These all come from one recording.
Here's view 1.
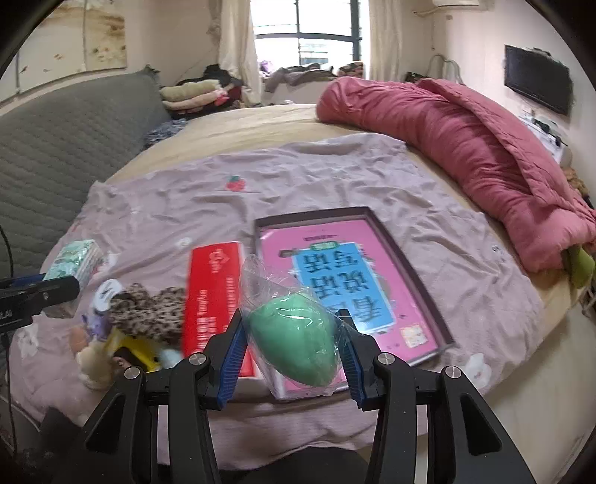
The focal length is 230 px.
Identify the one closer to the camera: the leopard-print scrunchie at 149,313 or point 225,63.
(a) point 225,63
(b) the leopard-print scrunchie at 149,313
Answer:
(b) the leopard-print scrunchie at 149,313
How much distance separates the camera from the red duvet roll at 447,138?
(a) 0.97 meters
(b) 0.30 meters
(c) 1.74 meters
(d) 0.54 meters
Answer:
(d) 0.54 meters
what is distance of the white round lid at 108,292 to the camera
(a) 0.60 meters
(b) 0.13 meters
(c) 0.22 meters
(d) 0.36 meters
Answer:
(c) 0.22 meters
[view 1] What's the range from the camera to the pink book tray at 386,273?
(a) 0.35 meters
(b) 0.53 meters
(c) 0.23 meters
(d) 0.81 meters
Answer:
(a) 0.35 meters
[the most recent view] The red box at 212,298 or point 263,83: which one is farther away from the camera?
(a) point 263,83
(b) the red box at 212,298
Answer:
(a) point 263,83
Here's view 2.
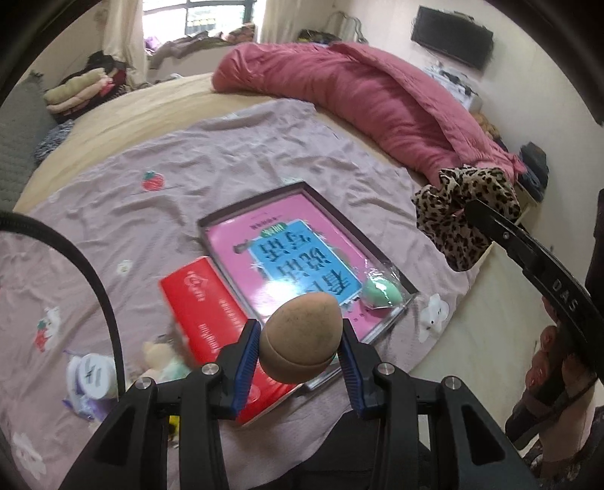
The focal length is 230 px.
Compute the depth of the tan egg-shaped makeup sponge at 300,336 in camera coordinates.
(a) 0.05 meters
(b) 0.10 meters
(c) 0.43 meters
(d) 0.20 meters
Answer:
(b) 0.10 meters
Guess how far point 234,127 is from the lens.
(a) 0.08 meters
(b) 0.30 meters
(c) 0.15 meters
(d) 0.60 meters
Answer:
(d) 0.60 meters
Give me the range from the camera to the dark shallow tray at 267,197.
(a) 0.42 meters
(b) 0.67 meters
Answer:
(a) 0.42 meters
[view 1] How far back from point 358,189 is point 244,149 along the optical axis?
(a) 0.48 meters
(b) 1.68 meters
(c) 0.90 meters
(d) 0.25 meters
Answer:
(d) 0.25 meters
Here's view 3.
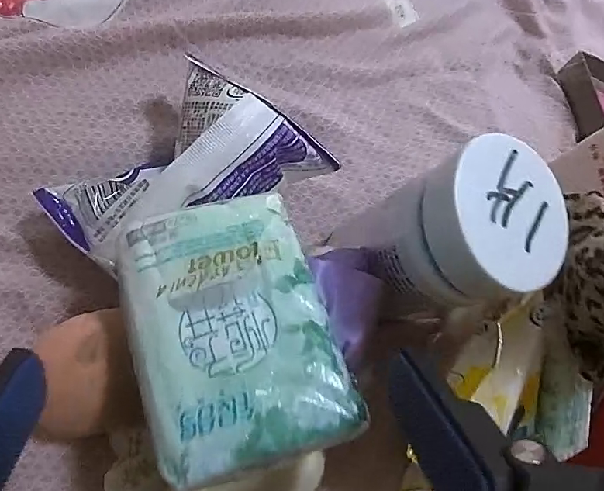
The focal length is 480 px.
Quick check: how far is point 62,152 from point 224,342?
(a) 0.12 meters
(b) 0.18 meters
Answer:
(a) 0.12 meters
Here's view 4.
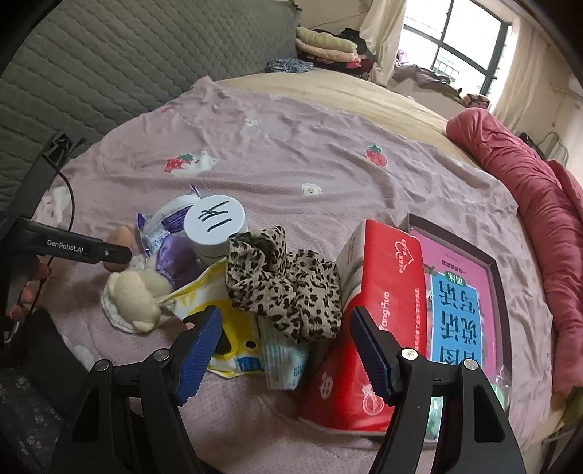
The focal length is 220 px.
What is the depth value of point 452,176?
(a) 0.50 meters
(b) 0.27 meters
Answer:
(a) 0.50 meters
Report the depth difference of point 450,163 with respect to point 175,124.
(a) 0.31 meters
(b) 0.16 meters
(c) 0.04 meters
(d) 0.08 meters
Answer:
(d) 0.08 meters
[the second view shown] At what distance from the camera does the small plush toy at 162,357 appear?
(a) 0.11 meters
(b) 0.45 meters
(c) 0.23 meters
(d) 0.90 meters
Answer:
(c) 0.23 meters
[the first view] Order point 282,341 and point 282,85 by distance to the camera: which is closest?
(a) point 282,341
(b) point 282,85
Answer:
(a) point 282,341
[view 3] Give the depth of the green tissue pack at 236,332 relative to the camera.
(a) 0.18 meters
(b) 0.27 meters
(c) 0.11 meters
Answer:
(c) 0.11 meters
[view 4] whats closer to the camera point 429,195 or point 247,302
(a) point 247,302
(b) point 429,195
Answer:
(a) point 247,302
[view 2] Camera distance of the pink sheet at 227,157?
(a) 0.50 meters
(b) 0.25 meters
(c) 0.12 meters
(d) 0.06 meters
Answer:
(a) 0.50 meters
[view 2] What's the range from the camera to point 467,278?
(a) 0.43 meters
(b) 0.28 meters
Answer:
(a) 0.43 meters
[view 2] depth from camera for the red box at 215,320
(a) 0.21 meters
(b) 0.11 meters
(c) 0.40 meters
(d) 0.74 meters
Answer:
(a) 0.21 meters
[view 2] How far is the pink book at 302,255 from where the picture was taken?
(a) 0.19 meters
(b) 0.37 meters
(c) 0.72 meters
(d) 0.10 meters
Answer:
(b) 0.37 meters
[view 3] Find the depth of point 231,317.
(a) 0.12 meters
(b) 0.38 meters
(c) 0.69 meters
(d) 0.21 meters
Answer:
(a) 0.12 meters
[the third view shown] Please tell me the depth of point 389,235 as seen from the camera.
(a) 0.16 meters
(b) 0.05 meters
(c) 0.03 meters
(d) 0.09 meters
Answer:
(a) 0.16 meters
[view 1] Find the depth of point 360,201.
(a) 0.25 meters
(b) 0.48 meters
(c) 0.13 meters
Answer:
(b) 0.48 meters
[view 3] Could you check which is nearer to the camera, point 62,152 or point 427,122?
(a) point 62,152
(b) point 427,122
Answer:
(a) point 62,152
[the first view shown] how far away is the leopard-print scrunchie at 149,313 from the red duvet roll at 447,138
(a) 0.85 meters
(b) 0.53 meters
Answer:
(a) 0.85 meters
